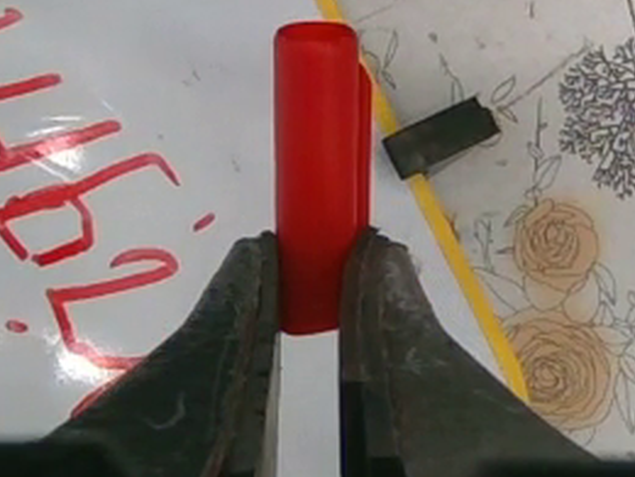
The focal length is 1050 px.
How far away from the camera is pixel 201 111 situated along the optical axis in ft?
0.93

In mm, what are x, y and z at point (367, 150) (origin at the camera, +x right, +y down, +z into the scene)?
(7, -12, 138)

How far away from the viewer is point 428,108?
33.1cm

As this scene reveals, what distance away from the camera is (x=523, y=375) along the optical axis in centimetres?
33.9

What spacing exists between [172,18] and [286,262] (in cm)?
17.0

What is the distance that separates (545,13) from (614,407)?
0.12 metres

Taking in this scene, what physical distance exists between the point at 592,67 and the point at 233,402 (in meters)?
0.25

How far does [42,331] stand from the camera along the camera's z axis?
26.0 cm

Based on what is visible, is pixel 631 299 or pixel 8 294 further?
pixel 631 299

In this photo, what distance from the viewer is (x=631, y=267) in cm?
32.1

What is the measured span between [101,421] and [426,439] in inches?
0.99

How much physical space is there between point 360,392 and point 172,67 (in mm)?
206

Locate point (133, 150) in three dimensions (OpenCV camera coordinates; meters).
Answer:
(-0.048, -0.024, 0.276)

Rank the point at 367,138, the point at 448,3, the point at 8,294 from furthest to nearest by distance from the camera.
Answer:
the point at 448,3
the point at 8,294
the point at 367,138

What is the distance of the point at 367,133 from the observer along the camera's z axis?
137mm

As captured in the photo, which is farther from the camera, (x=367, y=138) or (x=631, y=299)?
(x=631, y=299)

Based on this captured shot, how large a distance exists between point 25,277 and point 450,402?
19.2 cm

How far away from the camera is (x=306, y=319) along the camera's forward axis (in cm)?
12.8

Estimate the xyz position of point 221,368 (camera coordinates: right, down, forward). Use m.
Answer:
(-0.008, 0.011, 0.094)

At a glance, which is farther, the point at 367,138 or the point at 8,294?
the point at 8,294

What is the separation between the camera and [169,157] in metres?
0.28

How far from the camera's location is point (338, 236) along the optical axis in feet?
0.45

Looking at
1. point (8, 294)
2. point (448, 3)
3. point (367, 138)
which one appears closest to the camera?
point (367, 138)
